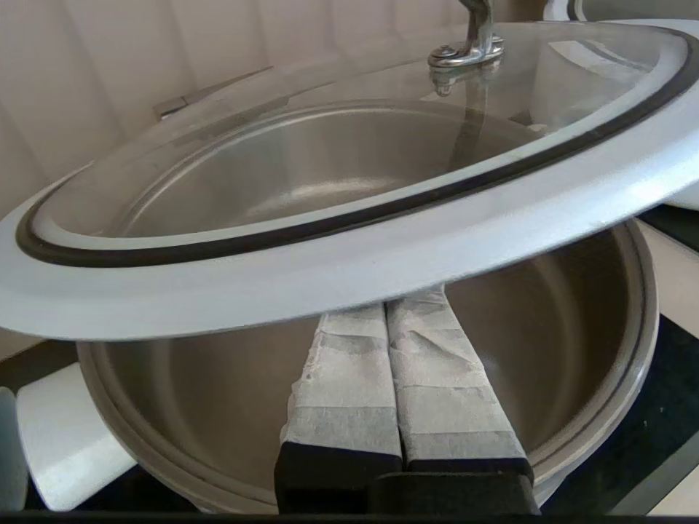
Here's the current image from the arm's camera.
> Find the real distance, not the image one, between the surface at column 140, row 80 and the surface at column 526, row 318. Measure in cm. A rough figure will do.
38 cm
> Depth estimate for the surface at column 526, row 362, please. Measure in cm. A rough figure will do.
32 cm
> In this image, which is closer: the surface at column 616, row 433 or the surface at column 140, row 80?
the surface at column 616, row 433
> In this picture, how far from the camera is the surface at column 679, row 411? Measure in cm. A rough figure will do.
31 cm
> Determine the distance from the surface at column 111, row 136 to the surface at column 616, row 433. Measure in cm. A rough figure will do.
47 cm
